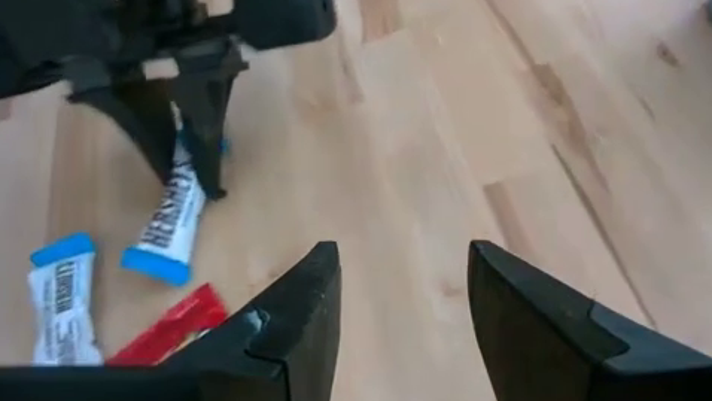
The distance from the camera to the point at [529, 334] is 3.0 inches.
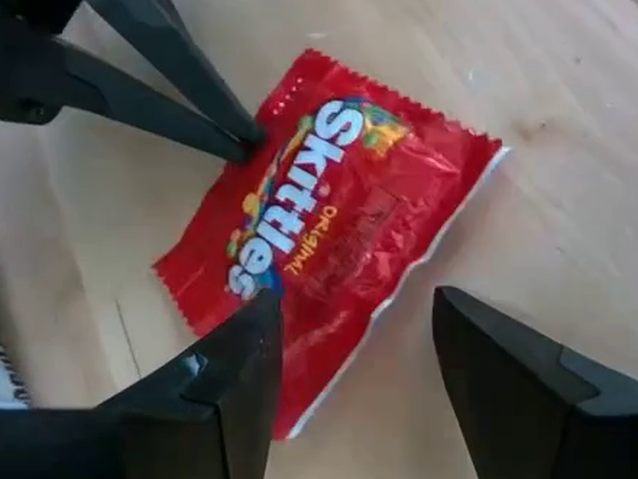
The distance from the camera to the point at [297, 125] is 5.3 inches.
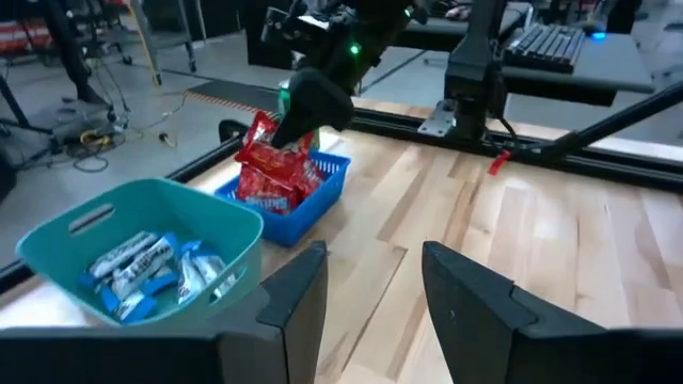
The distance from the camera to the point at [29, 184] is 85.1 inches.
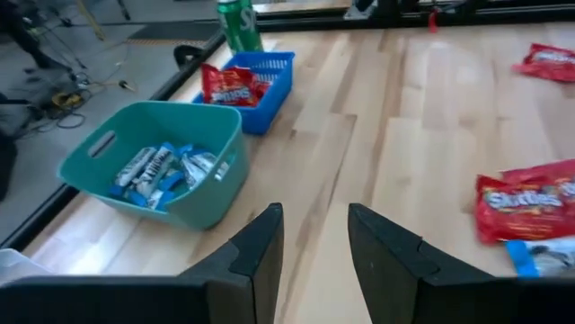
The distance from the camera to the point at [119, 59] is 120.6 inches.
